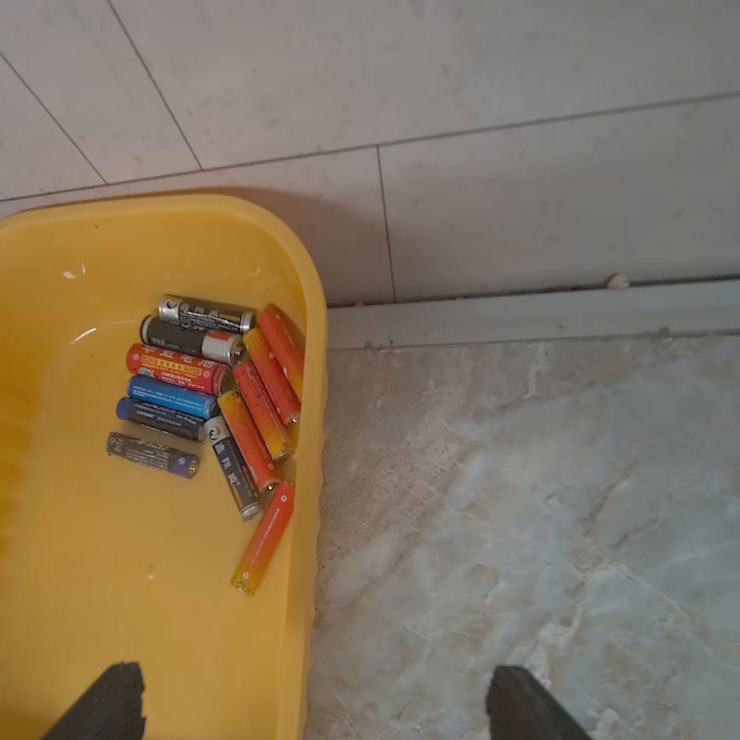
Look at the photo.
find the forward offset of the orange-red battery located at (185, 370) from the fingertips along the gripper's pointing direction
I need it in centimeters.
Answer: 14.4
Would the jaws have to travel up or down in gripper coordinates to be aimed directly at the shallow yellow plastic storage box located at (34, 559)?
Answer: down
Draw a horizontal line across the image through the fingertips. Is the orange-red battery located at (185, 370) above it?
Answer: yes
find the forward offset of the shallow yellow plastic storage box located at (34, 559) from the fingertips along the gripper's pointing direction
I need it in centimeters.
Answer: 11.3
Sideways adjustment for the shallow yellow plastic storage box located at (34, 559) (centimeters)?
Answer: left by 13.2
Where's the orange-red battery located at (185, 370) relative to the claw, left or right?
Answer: left
